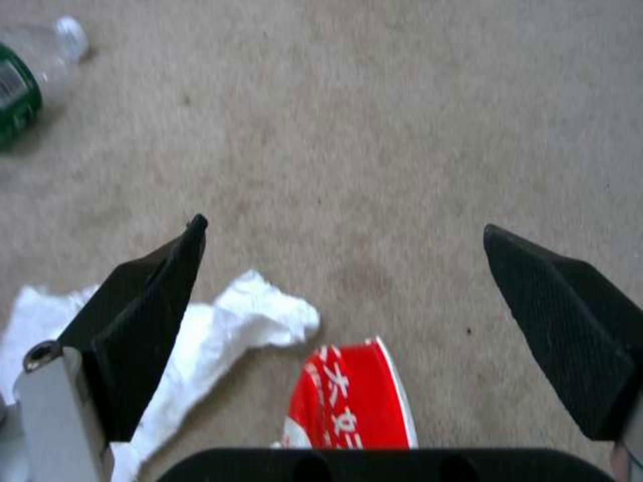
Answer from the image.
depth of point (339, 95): 0.31 metres
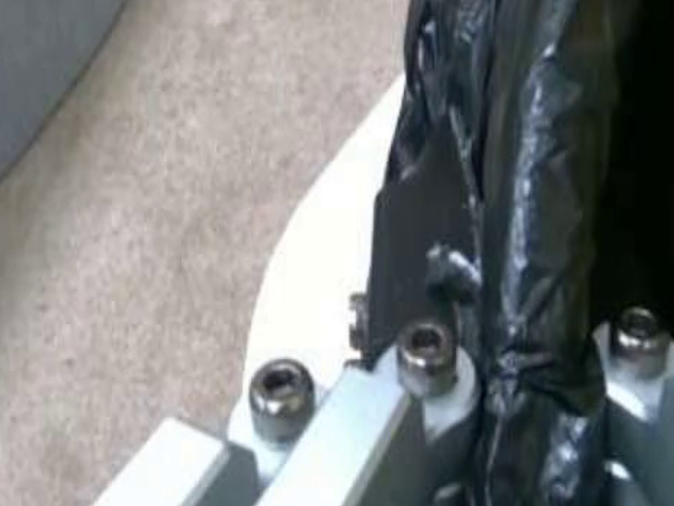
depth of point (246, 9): 0.61 metres
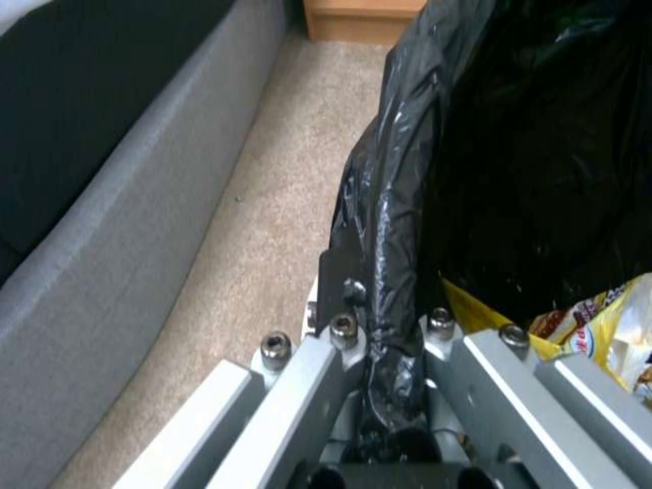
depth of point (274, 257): 0.54 metres
